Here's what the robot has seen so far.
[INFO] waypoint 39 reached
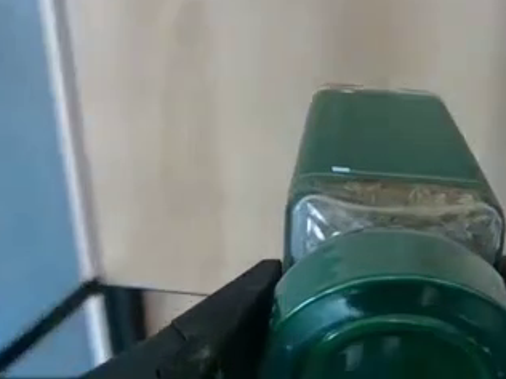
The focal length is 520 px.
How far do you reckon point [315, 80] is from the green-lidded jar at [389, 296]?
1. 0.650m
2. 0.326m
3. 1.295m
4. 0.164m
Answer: 4. 0.164m
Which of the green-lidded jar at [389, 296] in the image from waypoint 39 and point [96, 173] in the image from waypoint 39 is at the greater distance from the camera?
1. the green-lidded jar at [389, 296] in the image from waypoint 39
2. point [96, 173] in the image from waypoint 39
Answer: 2. point [96, 173] in the image from waypoint 39
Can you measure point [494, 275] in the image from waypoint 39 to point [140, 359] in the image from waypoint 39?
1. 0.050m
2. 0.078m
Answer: 1. 0.050m
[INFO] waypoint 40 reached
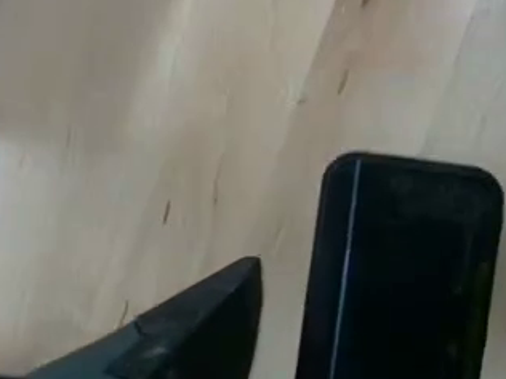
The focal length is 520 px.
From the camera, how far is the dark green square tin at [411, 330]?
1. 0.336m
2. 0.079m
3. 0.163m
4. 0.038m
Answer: 2. 0.079m
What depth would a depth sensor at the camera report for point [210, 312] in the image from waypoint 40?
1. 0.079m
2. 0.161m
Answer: 1. 0.079m
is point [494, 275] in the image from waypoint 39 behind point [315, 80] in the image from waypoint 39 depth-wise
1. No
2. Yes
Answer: 1. No
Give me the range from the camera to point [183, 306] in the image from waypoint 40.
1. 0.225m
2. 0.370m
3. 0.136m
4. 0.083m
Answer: 4. 0.083m
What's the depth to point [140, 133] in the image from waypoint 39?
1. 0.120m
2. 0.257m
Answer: 2. 0.257m
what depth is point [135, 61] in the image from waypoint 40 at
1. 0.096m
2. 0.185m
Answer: 2. 0.185m
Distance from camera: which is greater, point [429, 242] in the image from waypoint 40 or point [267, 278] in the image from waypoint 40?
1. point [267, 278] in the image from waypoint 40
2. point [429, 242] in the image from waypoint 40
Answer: 1. point [267, 278] in the image from waypoint 40
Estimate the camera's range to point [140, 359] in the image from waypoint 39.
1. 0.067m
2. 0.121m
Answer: 1. 0.067m
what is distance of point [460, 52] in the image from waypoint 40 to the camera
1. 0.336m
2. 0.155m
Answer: 2. 0.155m
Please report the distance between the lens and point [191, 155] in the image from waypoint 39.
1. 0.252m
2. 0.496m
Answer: 1. 0.252m
